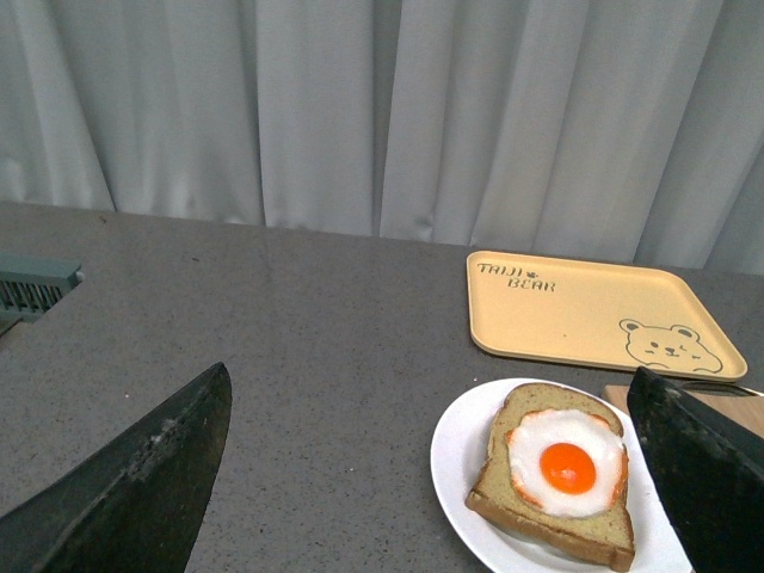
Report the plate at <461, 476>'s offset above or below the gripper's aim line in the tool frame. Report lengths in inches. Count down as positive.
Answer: 9.6
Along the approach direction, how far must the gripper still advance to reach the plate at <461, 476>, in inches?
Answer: 6.7
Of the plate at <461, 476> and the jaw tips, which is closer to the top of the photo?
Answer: the jaw tips
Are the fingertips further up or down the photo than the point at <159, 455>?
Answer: up
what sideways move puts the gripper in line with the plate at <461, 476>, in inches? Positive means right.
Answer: 2.1
